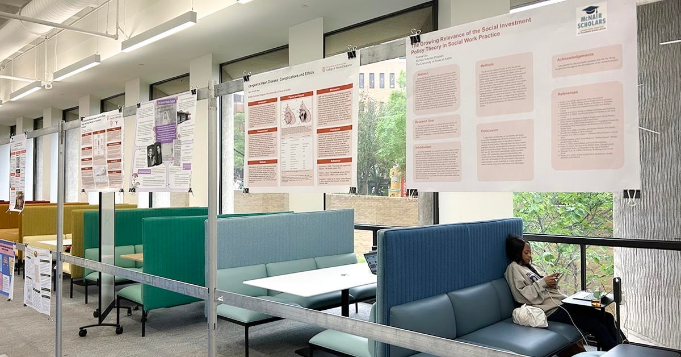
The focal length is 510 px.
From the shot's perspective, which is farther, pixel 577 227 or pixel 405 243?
pixel 577 227

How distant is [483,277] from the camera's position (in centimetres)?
382

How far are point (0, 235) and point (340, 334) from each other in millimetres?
6970

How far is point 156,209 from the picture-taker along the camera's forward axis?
656 cm

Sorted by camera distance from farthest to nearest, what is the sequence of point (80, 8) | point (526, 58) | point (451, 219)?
point (80, 8)
point (451, 219)
point (526, 58)

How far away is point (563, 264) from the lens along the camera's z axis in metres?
4.56

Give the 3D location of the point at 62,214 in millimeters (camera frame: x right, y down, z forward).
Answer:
(-1946, 252, 3557)

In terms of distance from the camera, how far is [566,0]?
57.8 inches

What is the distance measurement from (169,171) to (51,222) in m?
5.85

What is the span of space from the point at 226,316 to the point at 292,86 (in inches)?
107

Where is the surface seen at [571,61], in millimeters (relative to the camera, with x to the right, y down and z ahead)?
(658, -332, 1447)

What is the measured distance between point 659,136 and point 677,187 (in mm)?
435

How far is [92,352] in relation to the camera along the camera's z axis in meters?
4.33

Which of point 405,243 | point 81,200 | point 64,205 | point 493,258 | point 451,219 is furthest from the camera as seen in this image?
point 81,200

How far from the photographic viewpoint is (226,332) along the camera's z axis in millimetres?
4887

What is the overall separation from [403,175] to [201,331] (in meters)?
2.82

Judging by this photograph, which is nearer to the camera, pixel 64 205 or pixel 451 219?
pixel 451 219

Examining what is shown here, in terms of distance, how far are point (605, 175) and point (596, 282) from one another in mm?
3483

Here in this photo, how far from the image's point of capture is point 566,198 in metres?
4.69

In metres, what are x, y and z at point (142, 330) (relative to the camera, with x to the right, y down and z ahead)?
(-1.90, 1.45, 4.86)

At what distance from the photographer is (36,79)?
993 centimetres

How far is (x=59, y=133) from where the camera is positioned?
11.8 feet

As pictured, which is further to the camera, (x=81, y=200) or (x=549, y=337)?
(x=81, y=200)
